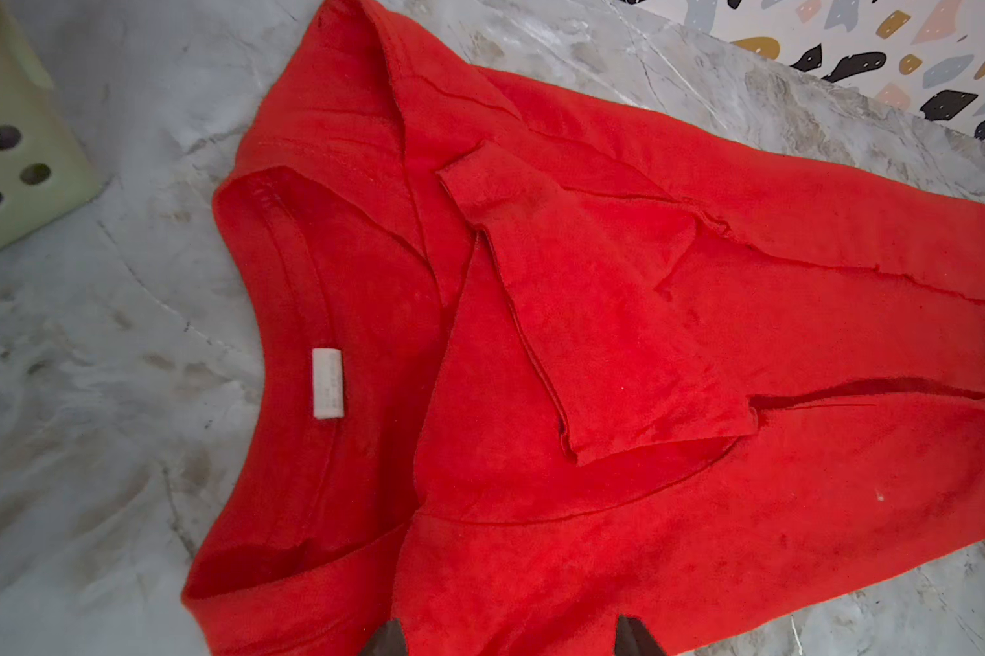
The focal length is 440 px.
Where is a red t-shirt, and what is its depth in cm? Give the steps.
Pixel: (692, 392)
Endpoints: (449, 50), (689, 648)
Apparent span = √((689 − 449)² + (648 − 50)²) = 644 px
True span ≈ 29.7 cm
Distance = focal length × true span / apparent span = 440 × 29.7 / 644 = 20.3 cm
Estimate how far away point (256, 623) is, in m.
0.14
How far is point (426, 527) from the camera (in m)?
0.17
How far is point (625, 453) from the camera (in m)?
0.21
